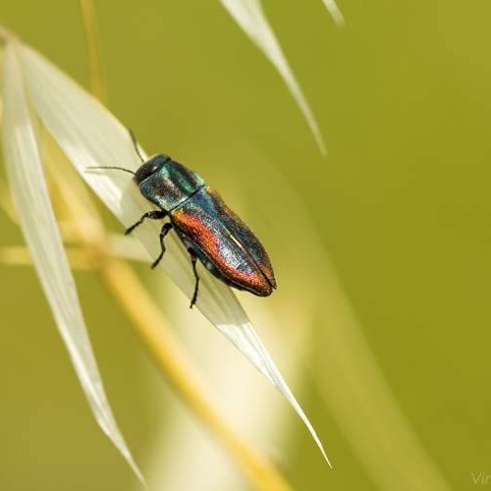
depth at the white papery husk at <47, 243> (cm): 2.6
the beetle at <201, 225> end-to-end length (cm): 1.3
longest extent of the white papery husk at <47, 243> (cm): 1.9
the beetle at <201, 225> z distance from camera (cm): 3.9
